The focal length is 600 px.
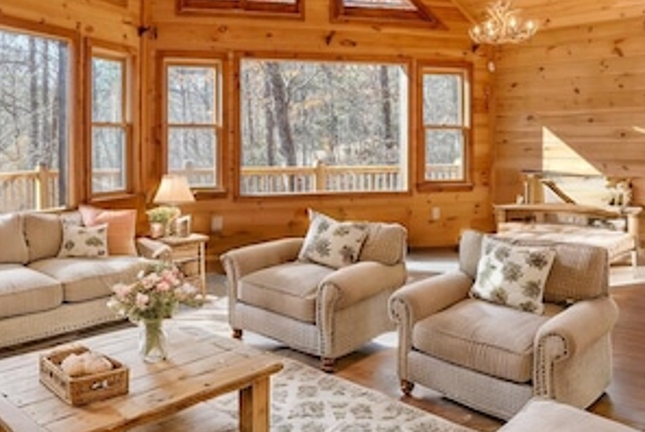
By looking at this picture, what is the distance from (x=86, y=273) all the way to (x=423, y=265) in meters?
3.52

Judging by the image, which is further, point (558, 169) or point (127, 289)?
point (558, 169)

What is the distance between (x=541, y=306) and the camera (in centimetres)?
332

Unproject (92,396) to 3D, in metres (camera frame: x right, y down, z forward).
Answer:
(-0.88, 0.67, 2.38)

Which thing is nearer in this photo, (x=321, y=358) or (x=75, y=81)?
(x=321, y=358)

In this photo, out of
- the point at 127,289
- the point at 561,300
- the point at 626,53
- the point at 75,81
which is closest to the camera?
the point at 127,289

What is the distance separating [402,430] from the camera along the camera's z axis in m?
3.06

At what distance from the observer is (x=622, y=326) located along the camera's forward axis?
4.66 m

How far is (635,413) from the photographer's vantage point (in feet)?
10.8

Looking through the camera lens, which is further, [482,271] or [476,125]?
[476,125]

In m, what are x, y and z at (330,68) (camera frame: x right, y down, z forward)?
(0.09, -1.95, 7.72)

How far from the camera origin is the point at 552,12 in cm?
671

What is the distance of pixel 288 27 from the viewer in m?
6.44

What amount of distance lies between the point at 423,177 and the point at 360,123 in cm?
128

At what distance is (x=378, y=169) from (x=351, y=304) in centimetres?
358

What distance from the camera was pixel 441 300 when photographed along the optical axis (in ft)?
11.3

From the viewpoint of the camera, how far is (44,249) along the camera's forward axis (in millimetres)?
4554

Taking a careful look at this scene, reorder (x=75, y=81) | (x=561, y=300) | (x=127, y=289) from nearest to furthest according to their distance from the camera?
1. (x=127, y=289)
2. (x=561, y=300)
3. (x=75, y=81)

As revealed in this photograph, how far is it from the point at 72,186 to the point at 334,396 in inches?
127

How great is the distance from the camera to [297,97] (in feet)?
25.6

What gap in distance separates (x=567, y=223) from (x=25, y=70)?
629cm

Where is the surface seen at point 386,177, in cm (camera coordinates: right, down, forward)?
(76, -50, 731)

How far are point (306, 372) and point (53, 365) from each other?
1.63 meters
